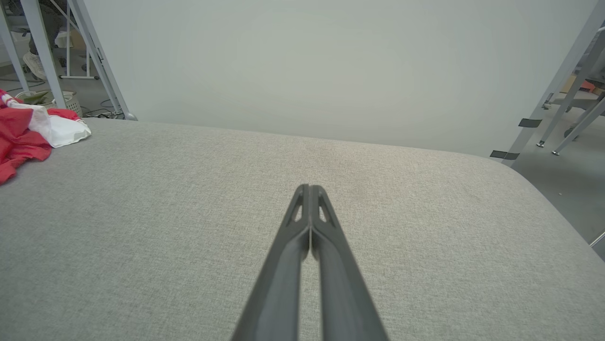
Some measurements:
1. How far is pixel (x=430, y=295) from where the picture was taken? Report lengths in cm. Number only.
21.6
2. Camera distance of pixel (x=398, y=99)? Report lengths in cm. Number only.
56.5
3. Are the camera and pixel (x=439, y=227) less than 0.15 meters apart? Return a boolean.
False
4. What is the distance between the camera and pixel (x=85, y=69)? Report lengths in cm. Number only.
193.0
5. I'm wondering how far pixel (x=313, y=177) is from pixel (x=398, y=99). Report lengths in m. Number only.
0.362
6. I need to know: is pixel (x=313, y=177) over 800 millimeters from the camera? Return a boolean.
False
